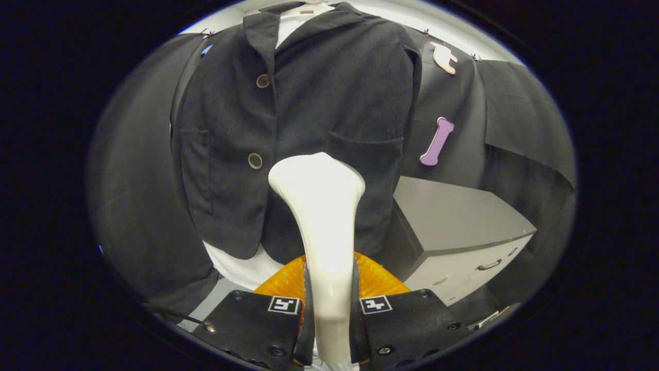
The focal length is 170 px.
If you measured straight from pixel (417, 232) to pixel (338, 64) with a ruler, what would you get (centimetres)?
Approximately 29.4 cm
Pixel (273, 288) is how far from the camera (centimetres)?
Approximately 7.8 cm
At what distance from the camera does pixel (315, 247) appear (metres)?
Approximately 0.115 m
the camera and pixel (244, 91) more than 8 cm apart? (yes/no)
Yes
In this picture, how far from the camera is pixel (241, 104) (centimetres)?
Approximately 17.2 cm
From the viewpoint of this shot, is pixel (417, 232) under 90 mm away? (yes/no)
No
